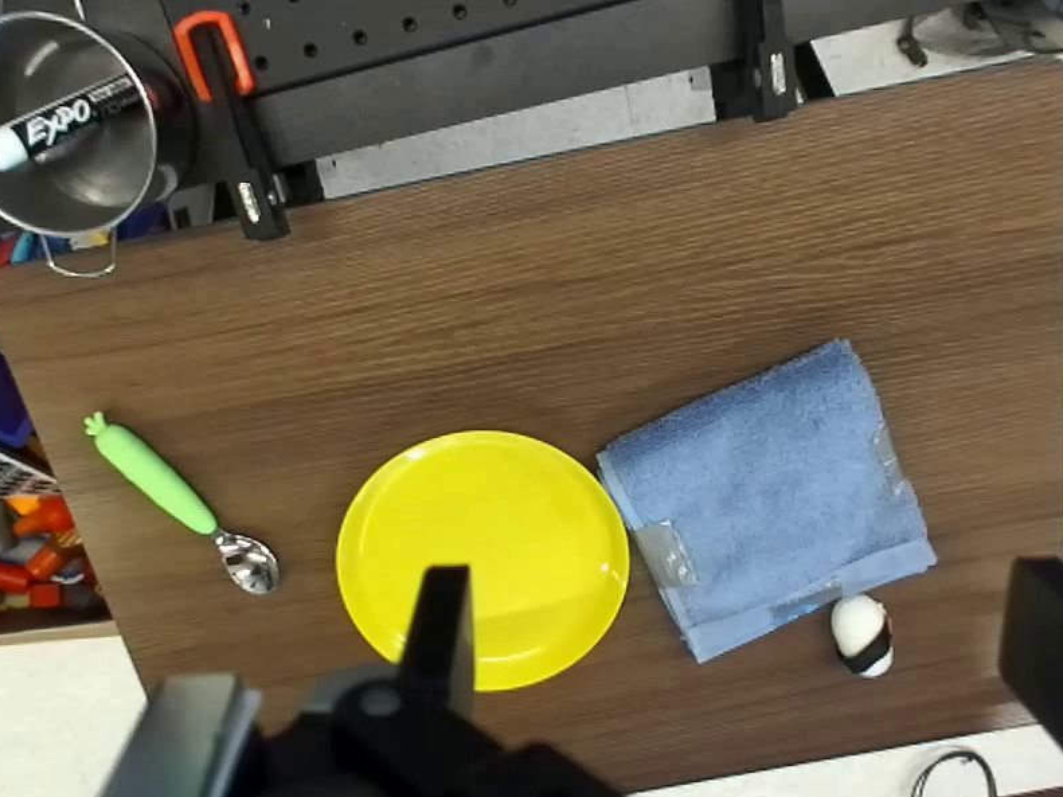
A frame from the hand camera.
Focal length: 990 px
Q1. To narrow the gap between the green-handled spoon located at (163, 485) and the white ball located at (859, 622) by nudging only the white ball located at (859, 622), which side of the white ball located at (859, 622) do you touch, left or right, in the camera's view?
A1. Right.

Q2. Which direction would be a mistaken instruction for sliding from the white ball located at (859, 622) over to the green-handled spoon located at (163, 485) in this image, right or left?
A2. Right.

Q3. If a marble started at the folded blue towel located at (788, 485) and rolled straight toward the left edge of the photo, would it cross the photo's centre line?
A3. Yes.

